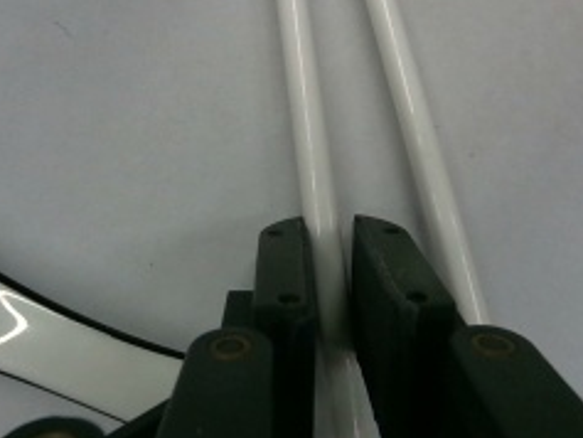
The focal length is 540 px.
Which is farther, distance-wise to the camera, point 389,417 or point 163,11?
point 163,11

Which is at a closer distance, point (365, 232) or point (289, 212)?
point (365, 232)

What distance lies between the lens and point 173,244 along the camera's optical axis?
0.11 m

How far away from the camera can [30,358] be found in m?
0.09

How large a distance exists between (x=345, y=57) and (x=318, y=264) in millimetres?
45

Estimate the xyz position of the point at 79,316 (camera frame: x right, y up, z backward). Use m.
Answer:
(-0.041, -0.019, -0.102)

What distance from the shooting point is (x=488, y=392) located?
5.8cm

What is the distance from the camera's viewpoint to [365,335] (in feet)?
0.28

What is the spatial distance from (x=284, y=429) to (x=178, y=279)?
0.146 ft

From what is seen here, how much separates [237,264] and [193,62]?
4.2 centimetres

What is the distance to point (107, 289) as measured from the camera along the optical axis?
0.11 meters

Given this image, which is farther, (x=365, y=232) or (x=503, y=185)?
(x=503, y=185)

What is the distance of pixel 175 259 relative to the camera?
108 millimetres

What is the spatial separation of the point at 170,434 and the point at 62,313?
4.6 centimetres

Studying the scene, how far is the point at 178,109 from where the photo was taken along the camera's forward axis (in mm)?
108

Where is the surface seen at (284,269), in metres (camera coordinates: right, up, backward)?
(-0.001, -0.008, -0.080)

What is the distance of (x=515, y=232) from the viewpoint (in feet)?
0.38

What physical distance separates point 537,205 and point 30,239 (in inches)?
4.18

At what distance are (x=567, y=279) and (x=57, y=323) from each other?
104mm

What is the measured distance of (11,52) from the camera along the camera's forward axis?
0.10 m

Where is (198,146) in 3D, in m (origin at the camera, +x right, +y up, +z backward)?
(-0.019, 0.015, -0.108)
